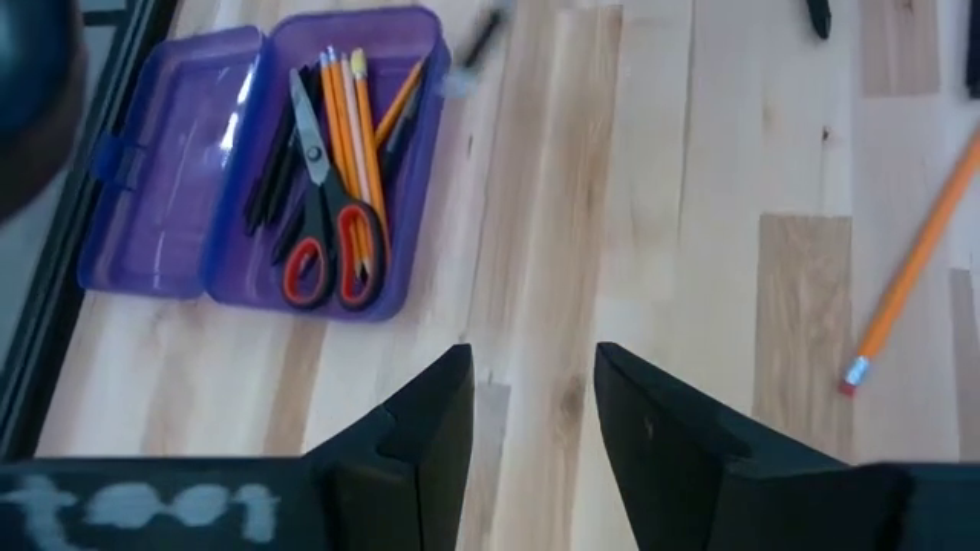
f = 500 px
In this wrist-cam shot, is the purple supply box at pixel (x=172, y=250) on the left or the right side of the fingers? left
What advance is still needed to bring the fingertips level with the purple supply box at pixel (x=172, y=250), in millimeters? 266
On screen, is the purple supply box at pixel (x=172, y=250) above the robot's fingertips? yep
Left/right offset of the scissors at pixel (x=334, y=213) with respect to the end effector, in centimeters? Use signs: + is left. +11.3
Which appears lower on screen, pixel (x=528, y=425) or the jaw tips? pixel (x=528, y=425)
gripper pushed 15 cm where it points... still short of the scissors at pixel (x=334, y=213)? yep
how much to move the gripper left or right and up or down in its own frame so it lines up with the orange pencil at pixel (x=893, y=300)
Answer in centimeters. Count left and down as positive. -19.6, +4.1
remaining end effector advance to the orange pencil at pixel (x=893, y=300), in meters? 0.139
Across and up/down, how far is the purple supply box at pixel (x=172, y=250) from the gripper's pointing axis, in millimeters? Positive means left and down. +258, +52
